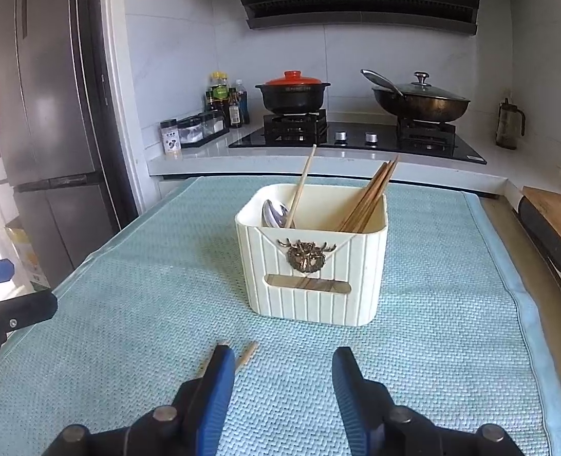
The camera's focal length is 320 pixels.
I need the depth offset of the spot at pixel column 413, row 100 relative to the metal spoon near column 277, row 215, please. The depth of the spot at pixel column 413, row 100 minus the depth of the metal spoon near column 277, row 215 comes out to 0.376 metres.
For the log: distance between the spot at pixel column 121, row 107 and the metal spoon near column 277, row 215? The Euclidean distance from the spot at pixel column 121, row 107 to the metal spoon near column 277, row 215 measures 0.690 metres.
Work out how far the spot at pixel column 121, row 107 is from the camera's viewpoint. The spot at pixel column 121, row 107 lies at roughly 0.798 metres from the camera.
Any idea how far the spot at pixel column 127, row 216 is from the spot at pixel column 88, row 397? Straight-line distance, the spot at pixel column 127, row 216 to the spot at pixel column 88, row 397: 0.796 metres.
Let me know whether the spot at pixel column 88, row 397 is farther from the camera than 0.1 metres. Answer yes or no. Yes
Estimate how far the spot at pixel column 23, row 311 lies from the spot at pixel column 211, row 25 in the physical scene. In the real scene, the spot at pixel column 211, row 25 and the spot at pixel column 23, row 311 are separated by 1.426 metres, point to point.
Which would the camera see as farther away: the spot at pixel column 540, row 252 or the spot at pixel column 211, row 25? In this photo, of the spot at pixel column 540, row 252 and the spot at pixel column 211, row 25, the more distant one is the spot at pixel column 211, row 25.
